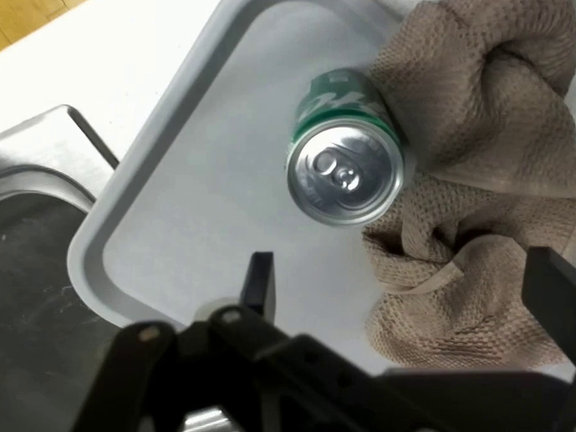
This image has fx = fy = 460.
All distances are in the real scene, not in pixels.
**Question:** What's the spatial distance between pixel column 86, row 142 and pixel column 353, row 233? Answer in a sentence.
**Answer:** The distance from pixel column 86, row 142 to pixel column 353, row 233 is 0.20 m.

**Question:** Pick the farther one: pixel column 540, row 423 or pixel column 86, row 142. Answer in a sentence.
**Answer:** Between pixel column 86, row 142 and pixel column 540, row 423, the one that lies farther from the camera is pixel column 86, row 142.

**Question:** distance from camera to pixel column 379, row 415? Answer in a sentence.
**Answer:** Seen from the camera, pixel column 379, row 415 lies at a depth of 0.07 m.

**Question:** Which is nearest the camera out of pixel column 342, row 152 and pixel column 353, row 233? Answer in a sentence.
**Answer:** Of pixel column 342, row 152 and pixel column 353, row 233, the lower depth value goes to pixel column 342, row 152.

**Question:** Is pixel column 244, row 205 nearer than 0.2 m to the camera or not? True or false?
**Answer:** False.

